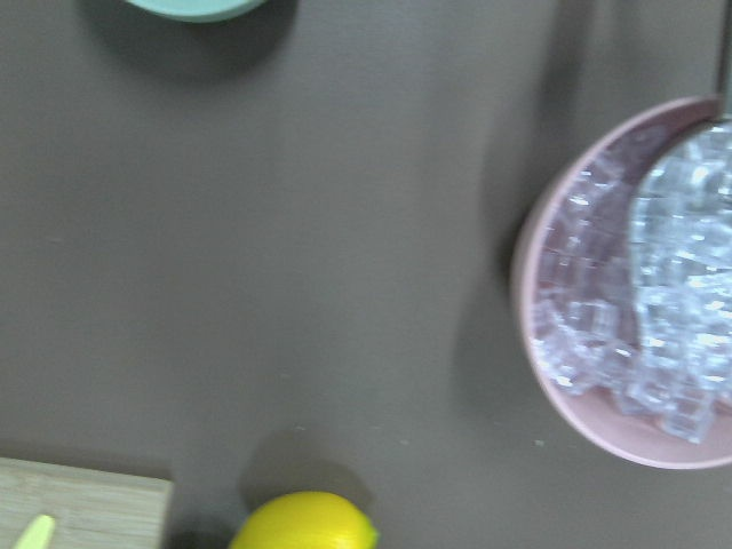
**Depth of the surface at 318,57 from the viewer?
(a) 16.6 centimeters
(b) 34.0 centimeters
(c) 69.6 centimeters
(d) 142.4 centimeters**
b

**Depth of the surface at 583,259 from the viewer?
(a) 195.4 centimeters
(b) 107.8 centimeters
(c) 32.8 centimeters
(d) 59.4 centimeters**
c

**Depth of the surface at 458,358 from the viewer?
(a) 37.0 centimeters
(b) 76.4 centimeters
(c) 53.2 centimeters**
a

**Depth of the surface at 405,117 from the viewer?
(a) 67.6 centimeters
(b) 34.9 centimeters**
b

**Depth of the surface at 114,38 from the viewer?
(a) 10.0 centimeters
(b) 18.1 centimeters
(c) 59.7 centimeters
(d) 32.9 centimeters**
d

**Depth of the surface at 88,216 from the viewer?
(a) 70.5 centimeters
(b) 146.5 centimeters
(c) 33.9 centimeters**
c

